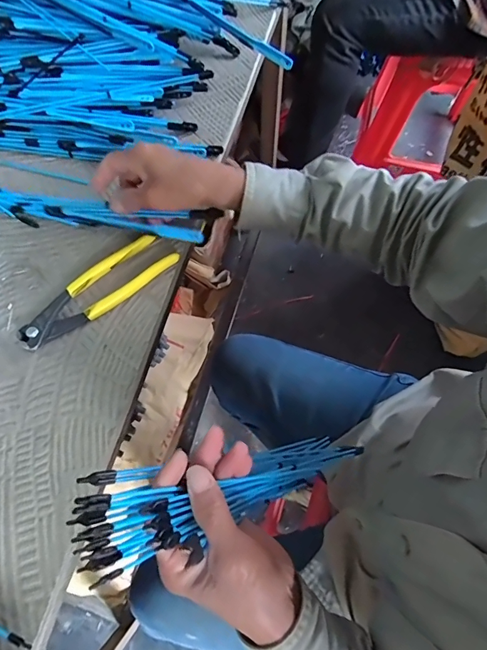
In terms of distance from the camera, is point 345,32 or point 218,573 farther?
point 345,32

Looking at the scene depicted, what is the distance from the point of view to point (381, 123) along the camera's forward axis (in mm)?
1123

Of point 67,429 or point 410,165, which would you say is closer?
point 67,429

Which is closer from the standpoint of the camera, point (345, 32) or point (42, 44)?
point (42, 44)

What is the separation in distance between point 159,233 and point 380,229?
0.704ft

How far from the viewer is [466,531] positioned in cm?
21.8

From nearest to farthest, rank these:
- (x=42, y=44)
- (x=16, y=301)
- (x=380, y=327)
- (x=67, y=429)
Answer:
1. (x=67, y=429)
2. (x=16, y=301)
3. (x=42, y=44)
4. (x=380, y=327)

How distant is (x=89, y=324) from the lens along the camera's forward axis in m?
0.398

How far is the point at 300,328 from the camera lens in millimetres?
1191

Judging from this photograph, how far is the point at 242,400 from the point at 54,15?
20.70 inches

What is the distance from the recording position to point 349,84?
946 mm

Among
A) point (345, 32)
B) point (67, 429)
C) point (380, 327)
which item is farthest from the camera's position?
point (380, 327)

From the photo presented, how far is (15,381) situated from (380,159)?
1155mm

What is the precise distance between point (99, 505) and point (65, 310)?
0.756 ft

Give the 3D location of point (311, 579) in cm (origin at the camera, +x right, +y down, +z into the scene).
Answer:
(8.0, 30.0, 48.1)

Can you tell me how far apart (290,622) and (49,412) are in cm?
25.8

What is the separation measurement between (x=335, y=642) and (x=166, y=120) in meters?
0.512

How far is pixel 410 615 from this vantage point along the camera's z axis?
0.251 metres

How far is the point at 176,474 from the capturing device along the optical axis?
26.3 centimetres

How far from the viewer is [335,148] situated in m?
1.356

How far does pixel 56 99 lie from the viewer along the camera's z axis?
0.452m

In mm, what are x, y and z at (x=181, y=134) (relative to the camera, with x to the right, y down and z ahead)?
(-71, -219, 471)

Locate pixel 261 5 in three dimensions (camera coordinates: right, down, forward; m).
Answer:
(0.024, -0.421, 0.538)
